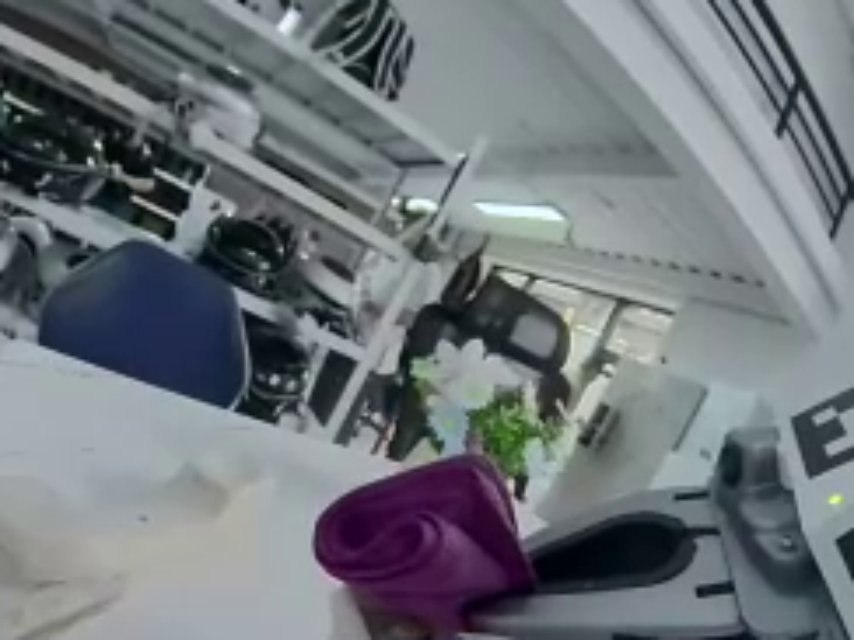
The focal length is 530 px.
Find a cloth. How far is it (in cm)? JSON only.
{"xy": [425, 543], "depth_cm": 18.8}
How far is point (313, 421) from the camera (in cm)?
213.7
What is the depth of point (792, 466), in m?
0.157
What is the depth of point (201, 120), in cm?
152.1
